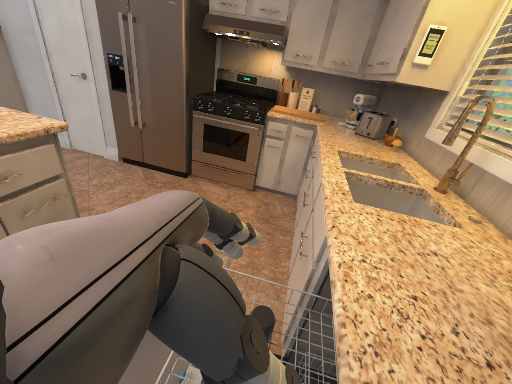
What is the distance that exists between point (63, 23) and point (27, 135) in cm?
210.7

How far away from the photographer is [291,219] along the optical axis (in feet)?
7.381

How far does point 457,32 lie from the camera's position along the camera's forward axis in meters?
1.141

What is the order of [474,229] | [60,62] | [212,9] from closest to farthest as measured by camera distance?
[474,229] < [212,9] < [60,62]

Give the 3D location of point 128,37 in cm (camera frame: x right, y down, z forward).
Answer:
(-115.7, -140.2, 201.4)

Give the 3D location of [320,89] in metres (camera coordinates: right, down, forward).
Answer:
(0.732, -1.164, 2.521)

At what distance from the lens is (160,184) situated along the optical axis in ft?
7.974

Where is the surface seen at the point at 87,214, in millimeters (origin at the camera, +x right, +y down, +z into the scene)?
(-1399, 187, 1843)

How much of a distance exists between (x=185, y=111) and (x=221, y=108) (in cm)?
36.6

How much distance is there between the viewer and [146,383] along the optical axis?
2.817 ft

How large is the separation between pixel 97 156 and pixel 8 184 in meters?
2.182

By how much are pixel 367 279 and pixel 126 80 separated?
2555 mm

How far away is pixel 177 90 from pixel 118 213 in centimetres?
239.0

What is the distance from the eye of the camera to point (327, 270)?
0.753m

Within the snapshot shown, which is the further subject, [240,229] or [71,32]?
[71,32]

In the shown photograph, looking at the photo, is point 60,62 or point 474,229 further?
point 60,62

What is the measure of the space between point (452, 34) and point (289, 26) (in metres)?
1.371

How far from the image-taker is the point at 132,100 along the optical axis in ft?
7.486

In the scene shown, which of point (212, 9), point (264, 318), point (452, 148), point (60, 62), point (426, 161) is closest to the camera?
point (264, 318)

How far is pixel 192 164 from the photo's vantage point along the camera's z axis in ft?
8.406

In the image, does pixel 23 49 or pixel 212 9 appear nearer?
pixel 212 9

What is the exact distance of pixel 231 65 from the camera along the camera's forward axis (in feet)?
8.569

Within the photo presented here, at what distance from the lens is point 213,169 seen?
2531 mm
